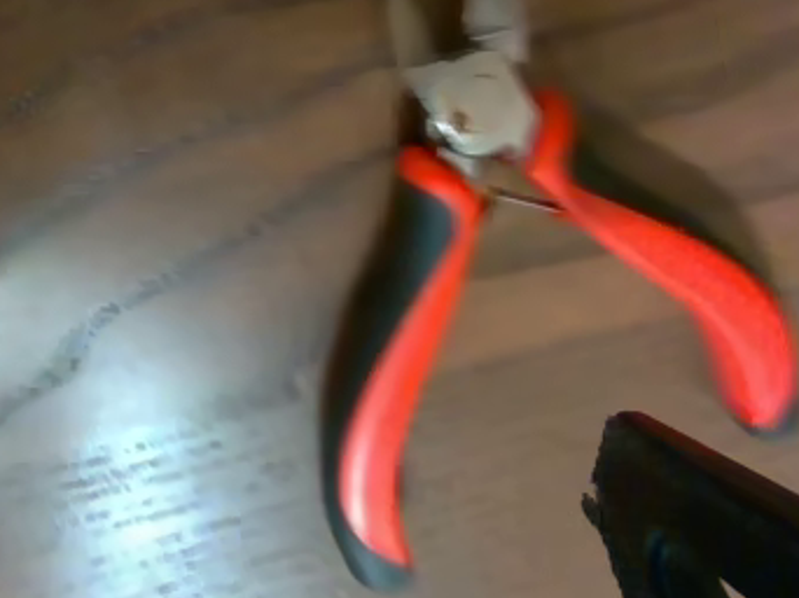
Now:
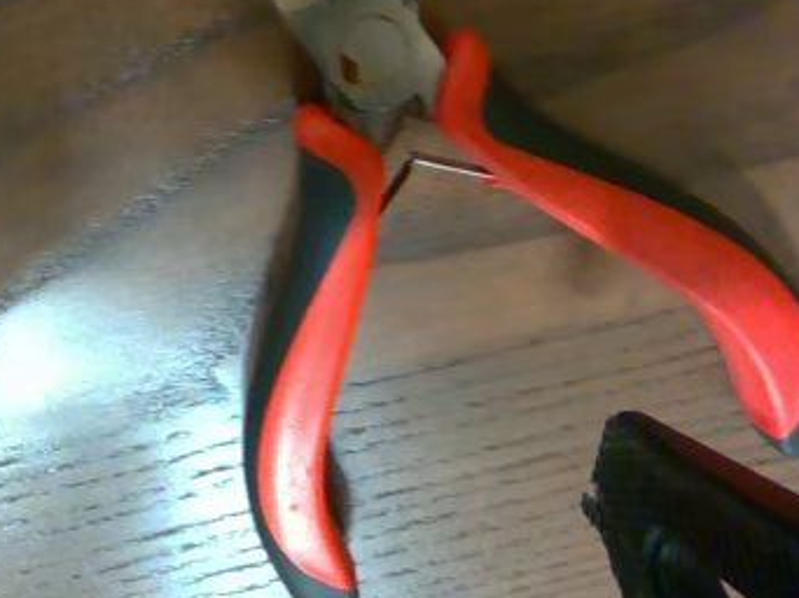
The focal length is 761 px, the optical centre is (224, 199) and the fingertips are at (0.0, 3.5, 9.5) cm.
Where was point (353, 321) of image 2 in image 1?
[442, 336]
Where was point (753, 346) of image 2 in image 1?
[742, 352]
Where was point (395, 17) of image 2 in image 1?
[500, 76]
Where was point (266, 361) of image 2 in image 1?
[347, 369]
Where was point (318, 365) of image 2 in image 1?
[406, 374]
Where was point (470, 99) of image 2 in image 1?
[560, 147]
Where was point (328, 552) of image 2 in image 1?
[394, 535]
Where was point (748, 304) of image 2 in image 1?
[745, 318]
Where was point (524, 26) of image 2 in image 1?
[581, 87]
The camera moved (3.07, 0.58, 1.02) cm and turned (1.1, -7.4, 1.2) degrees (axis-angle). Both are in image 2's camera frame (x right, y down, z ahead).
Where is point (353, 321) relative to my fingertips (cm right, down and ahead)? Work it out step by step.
Same point in image 1: (442, 336)
Lens distortion: small
Corrected for the turn = (442, 336) rotated by (-1.1, 7.4, -1.2) degrees = (557, 352)
Disparity in x = 557 − 353 = 204 px
Pixels from centre = 557 − 224 = 333 px
Depth = (focal length × move right − pixels from centre × move ahead) / disparity = (761 × 3.07 − 333 × 1.02) / 204 = (2336.27 − 339.66) / 204 = 1996.61 / 204 = 9.8 cm
Right of the camera = (x − centre x) × depth / focal length = (353 − 224) × 9.8 / 761 = 1.7 cm
Down from the camera = (y − centre y) × depth / focal length = (321 − 199) × 9.8 / 761 = 1.6 cm
Offset = (right, down, depth) − fingertips = (1.7, 1.6, 9.8) − (0.0, 3.5, 9.5) = (1.7, -1.9, 0.3) cm
Between the fingers? maybe
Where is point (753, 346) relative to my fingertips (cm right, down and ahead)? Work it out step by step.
Same point in image 1: (742, 352)
Lens distortion: small
Corrected for the turn = (742, 352) rotated by (-1.1, 7.4, -1.2) degrees = (907, 371)
Disparity in x = 907 − 753 = 154 px
Pixels from centre = 907 − 224 = 683 px
Depth = (focal length × move right − pixels from centre × move ahead) / disparity = (761 × 3.07 − 683 × 1.02) / 154 = (2336.27 − 696.66) / 154 = 1639.61 / 154 = 10.6 cm
Right of the camera = (x − centre x) × depth / focal length = (753 − 224) × 10.6 / 761 = 7.4 cm
Down from the camera = (y − centre y) × depth / focal length = (346 − 199) × 10.6 / 761 = 2.0 cm
Offset = (right, down, depth) − fingertips = (7.4, 2.0, 10.6) − (0.0, 3.5, 9.5) = (7.4, -1.5, 1.1) cm
Between the fingers? no
